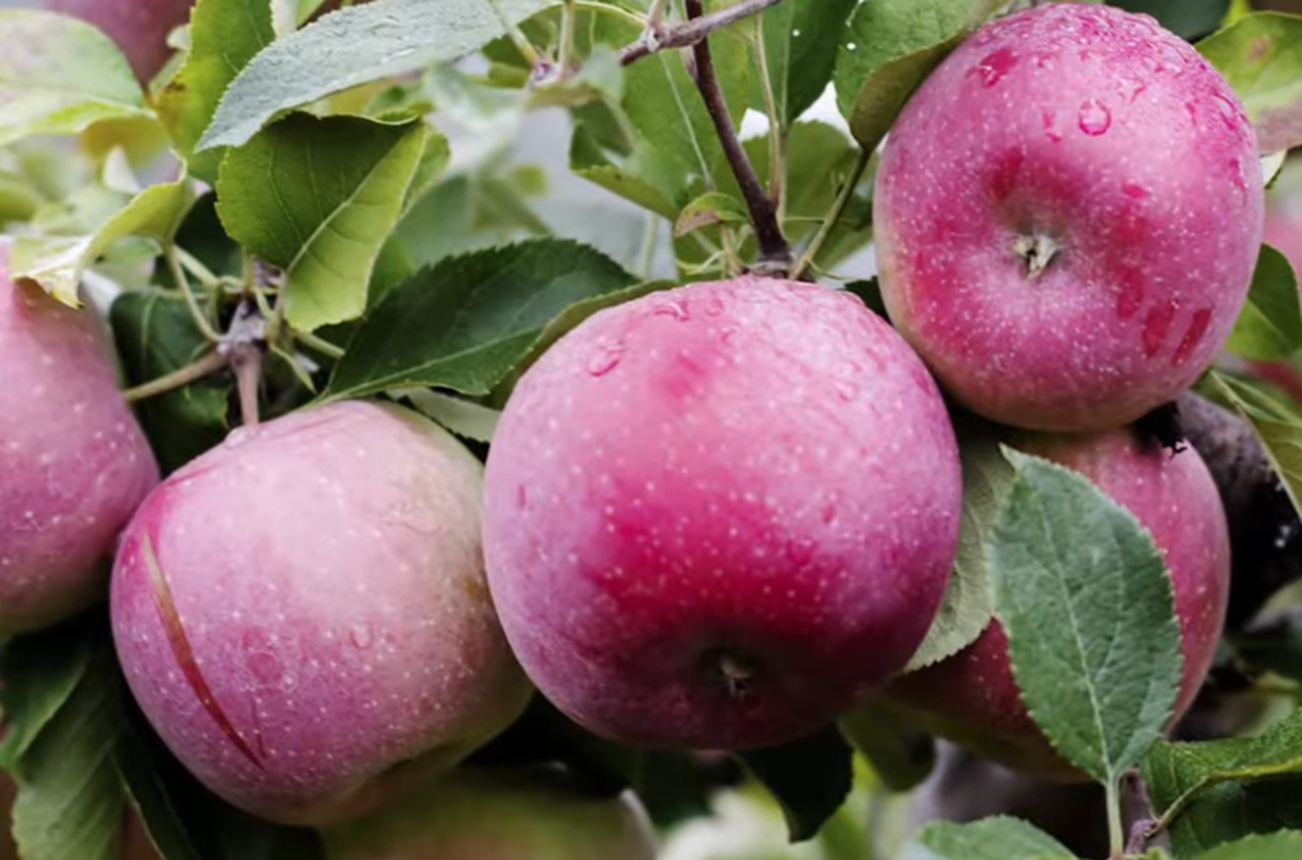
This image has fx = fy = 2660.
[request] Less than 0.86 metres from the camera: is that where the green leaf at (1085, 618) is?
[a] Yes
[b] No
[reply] a
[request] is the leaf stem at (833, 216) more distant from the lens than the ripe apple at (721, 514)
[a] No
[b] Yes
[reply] b
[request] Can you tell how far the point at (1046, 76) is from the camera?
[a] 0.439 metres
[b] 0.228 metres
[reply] a
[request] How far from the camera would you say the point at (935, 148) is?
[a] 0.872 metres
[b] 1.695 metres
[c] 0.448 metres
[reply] c
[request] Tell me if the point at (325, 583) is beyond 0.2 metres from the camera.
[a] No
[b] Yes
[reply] b
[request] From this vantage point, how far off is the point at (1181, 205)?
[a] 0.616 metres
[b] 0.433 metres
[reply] b
